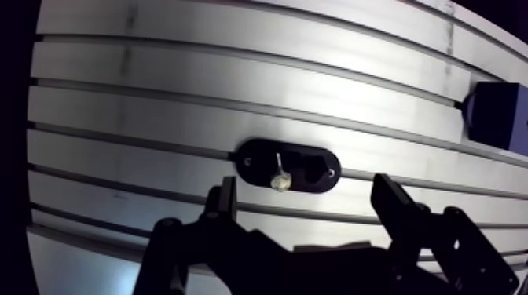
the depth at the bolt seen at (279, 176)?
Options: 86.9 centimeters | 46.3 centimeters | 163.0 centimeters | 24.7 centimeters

24.7 centimeters

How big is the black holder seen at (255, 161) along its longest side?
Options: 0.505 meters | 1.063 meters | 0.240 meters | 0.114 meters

0.114 meters

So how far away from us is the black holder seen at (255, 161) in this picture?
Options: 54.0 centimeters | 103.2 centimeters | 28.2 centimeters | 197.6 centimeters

28.2 centimeters

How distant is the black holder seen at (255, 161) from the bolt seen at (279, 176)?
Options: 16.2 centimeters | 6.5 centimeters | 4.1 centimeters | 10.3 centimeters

4.1 centimeters

